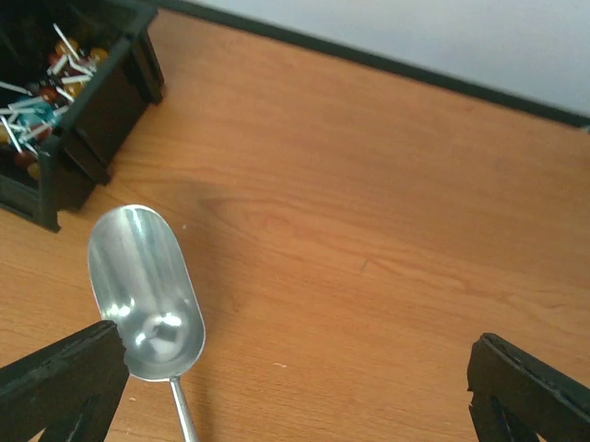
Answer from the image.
Operator: Assuming grippers parked at each side edge of the image and the closer one picks things up, will the left gripper pick up the black lollipop bin at (76,152)?
Robot: Yes
Operator: Suppose the scoop at (142,287) were carried across to the other side of the gripper. Would the gripper then be to the left of it, as the camera sees it?
Robot: Yes
